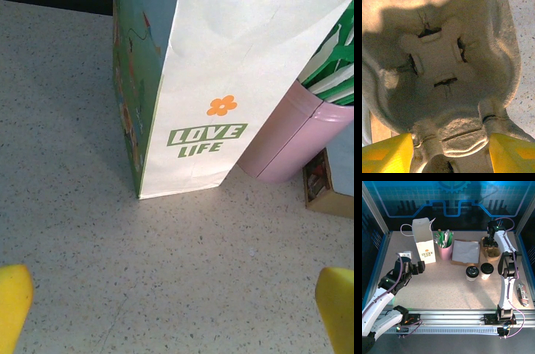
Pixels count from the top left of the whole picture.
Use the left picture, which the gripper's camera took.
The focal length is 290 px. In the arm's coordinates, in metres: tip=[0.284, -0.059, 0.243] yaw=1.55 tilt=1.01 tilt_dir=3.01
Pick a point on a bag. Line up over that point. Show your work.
Bag: at (228, 88)
Going straight down, the gripper lands at: (134, 322)
Gap right in the picture ≈ 0.048 m
Gap up in the picture ≈ 0.146 m
Picture right, in the arm's axes = (cos(yaw), sin(yaw)) = (cos(1.55), sin(1.55)) = (0.021, 1.000)
Picture up, in the arm's axes = (-sin(yaw), cos(yaw)) = (-1.000, 0.021)
Move = gap right × picture right + gap up × picture up = 0.048 × (0.021, 1.000) + 0.146 × (-1.000, 0.021) = (-0.145, 0.051) m
Target = tip + move = (0.284, -0.059) + (-0.145, 0.051) = (0.139, -0.008) m
Length of the move = √((-0.145)² + 0.051²) = 0.154 m
Lined up already (within 0.02 m)? 0.154 ≥ 0.02, so no
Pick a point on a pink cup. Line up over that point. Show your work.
Pink cup: at (287, 140)
Going straight down, the gripper lands at: (134, 322)
Gap right in the picture ≈ 0.151 m
Gap up in the picture ≈ 0.178 m
Picture right, in the arm's axes = (cos(yaw), sin(yaw)) = (cos(1.55), sin(1.55)) = (0.021, 1.000)
Picture up, in the arm's axes = (-sin(yaw), cos(yaw)) = (-1.000, 0.021)
Move = gap right × picture right + gap up × picture up = 0.151 × (0.021, 1.000) + 0.178 × (-1.000, 0.021) = (-0.175, 0.155) m
Target = tip + move = (0.284, -0.059) + (-0.175, 0.155) = (0.109, 0.096) m
Length of the move = √((-0.175)² + 0.155²) = 0.234 m
Lined up already (within 0.02 m)? 0.234 ≥ 0.02, so no
